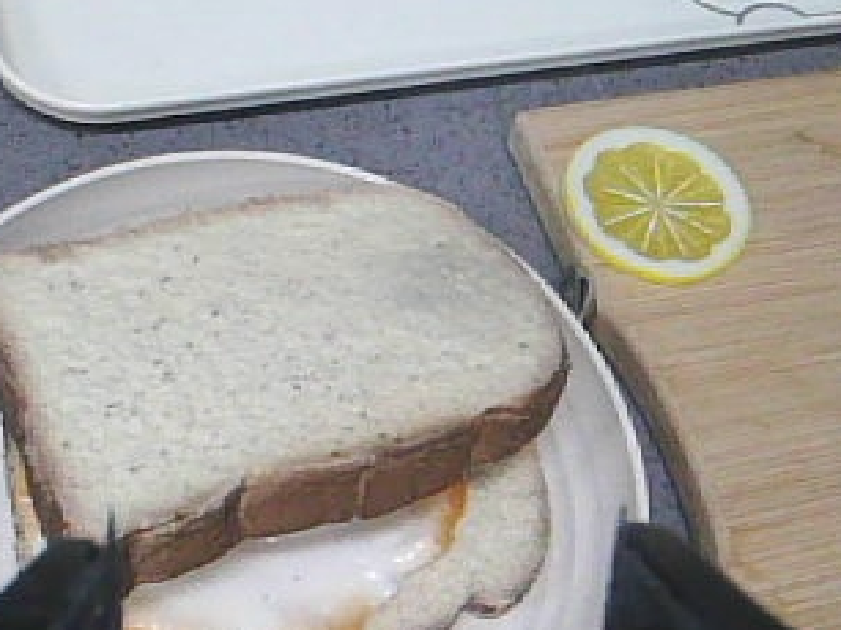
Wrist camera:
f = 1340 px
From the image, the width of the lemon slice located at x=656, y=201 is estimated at 5.8 cm.
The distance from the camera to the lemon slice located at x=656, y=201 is 41.0 cm.
